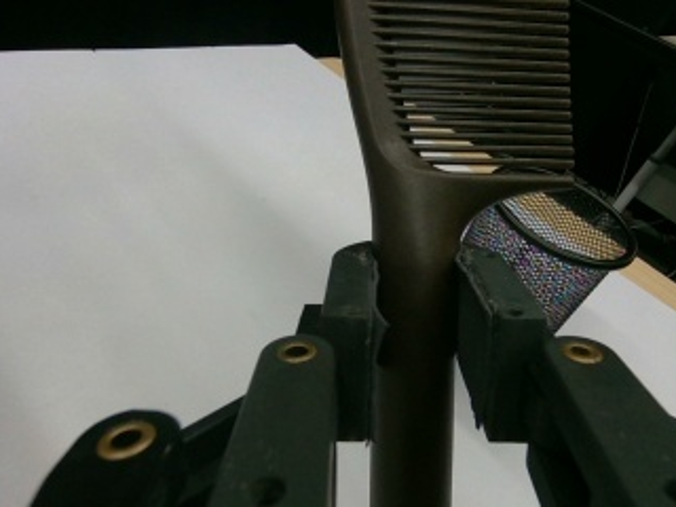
Does the brown comb seen at (x=457, y=96) lie beyond 10 centimetres of the camera? Return a boolean.
Answer:
False
Is the distance from the camera to the surface at (x=34, y=62) greater than the distance to the surface at (x=41, y=241)? Return a boolean.
Answer:
True
Which is more close to camera, the surface at (x=83, y=393) or the surface at (x=457, y=317)?
Answer:
The surface at (x=457, y=317)
Tell me the distance from the viewpoint to the surface at (x=598, y=66). (in cm)
Answer:
147.6 centimetres
So how far away from us is the surface at (x=423, y=60) in this picture in cm?
Answer:
8.3 centimetres
Depth of the surface at (x=273, y=282) from the viewer in cm?
Answer:
29.0 centimetres
How far is the brown comb seen at (x=457, y=96) away from the surface at (x=457, y=317) in cm?
Answer:
4.1 centimetres
